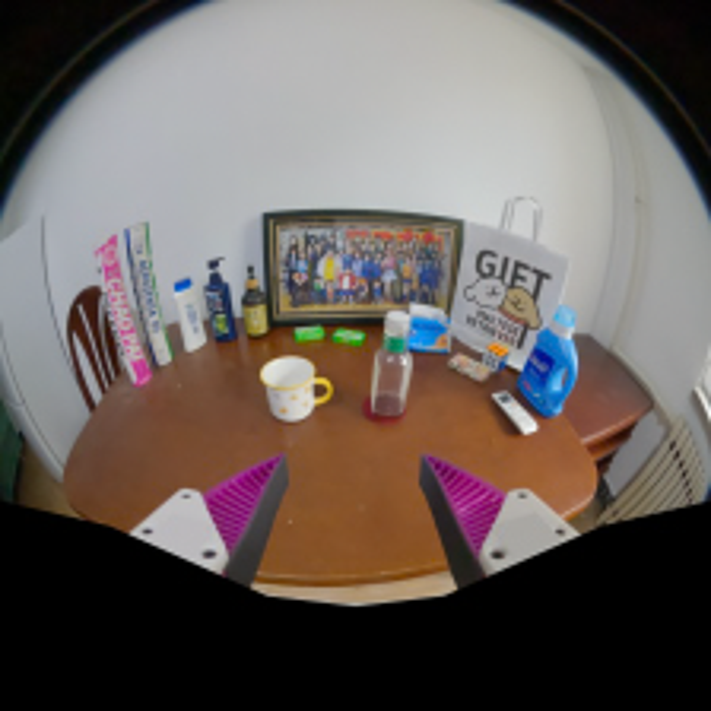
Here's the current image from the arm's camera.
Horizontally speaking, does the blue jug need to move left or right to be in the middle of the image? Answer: left
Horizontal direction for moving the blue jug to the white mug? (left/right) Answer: left
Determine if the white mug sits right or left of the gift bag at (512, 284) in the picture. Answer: left
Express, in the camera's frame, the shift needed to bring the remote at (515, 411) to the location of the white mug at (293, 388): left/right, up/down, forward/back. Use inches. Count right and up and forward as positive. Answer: -17.5, +2.5, -2.2
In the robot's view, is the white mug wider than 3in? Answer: Yes
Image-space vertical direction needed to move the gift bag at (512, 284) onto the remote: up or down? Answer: down
